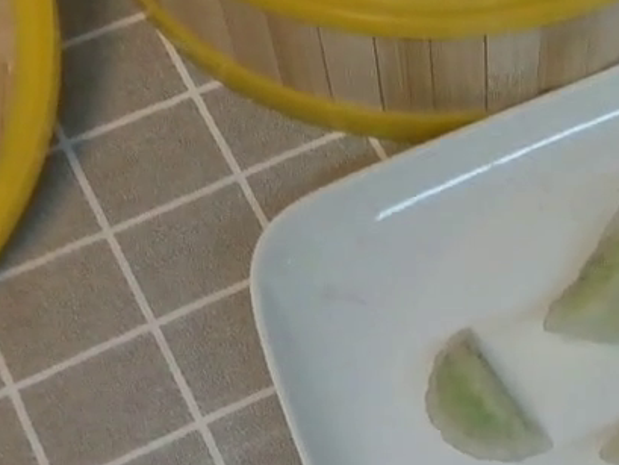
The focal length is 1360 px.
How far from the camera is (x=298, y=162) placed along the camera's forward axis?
48.5 centimetres

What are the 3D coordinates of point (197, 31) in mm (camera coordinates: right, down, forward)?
(-37, -68, 488)

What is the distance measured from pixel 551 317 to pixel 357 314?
6.3 centimetres

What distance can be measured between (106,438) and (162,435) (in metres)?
0.017

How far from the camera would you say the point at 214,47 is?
0.490 m

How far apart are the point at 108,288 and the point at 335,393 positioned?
0.089 metres

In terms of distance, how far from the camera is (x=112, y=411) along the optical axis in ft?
1.472

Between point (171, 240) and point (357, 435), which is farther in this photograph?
point (171, 240)

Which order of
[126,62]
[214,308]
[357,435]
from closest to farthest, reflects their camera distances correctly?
[357,435]
[214,308]
[126,62]

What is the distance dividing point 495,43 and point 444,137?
40 millimetres

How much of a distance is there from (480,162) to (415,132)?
0.030 meters

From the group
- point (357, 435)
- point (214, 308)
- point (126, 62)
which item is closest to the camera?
point (357, 435)

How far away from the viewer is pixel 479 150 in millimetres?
460

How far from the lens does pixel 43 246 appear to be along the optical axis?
481 millimetres

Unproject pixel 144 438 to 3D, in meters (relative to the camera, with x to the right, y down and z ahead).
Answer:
(-0.051, 0.065, 0.443)

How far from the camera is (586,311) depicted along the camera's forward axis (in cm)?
42.7

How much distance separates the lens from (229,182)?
1.590 ft

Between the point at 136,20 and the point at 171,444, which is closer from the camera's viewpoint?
the point at 171,444

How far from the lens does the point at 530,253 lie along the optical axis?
0.450 meters

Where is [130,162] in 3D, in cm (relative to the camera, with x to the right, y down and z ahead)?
(-6.0, -2.3, 49.3)

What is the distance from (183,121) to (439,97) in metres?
0.094

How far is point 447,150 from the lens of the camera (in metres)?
0.457
